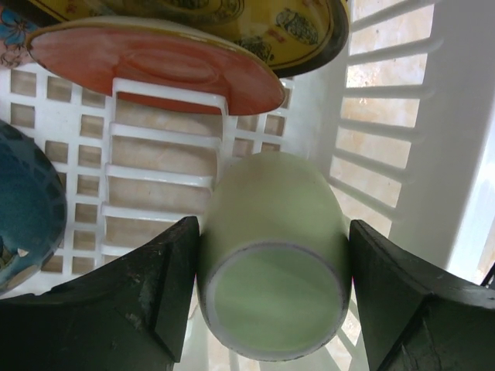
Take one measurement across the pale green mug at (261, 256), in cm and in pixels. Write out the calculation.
Physical span: about 5.5 cm
Endpoints: (200, 256), (348, 256)
Span in pixels = 348 - 200 = 148 px
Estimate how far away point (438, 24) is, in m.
0.14
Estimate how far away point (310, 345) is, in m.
0.12
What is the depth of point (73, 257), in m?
0.23
